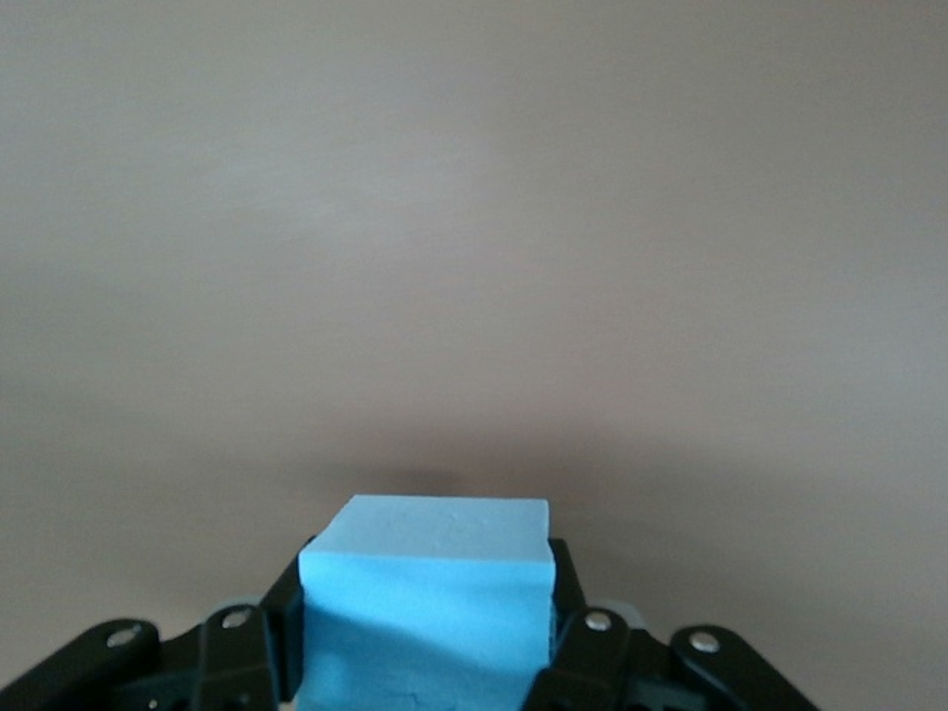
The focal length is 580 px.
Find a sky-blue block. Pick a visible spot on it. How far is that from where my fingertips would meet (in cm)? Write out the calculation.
Where the fingertips would meet: at (440, 566), depth ≈ 16.4 cm
Sky-blue block: at (430, 588), depth ≈ 12.6 cm
Forward = object depth - fingertip depth = 12.6 - 16.4 = -3.8 cm
Right of the fingertips ≈ 0.0 cm
Down from the fingertips ≈ -0.9 cm
Total distance = sqrt(forward^2 + right^2 + down^2) = sqrt((-3.8)^2 + 0.0^2 + (-0.9)^2) = 3.9 cm
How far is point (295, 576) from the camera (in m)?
0.133
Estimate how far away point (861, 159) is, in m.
0.207
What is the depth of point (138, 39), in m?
0.204
